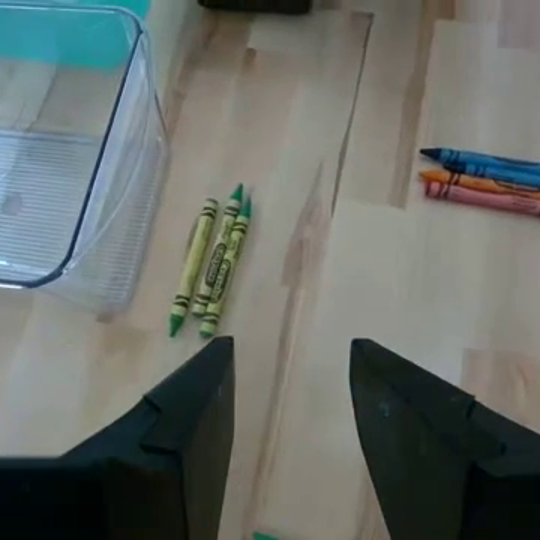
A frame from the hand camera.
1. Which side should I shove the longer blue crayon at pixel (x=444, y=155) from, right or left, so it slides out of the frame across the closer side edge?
left
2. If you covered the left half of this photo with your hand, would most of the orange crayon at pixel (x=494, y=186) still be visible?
yes
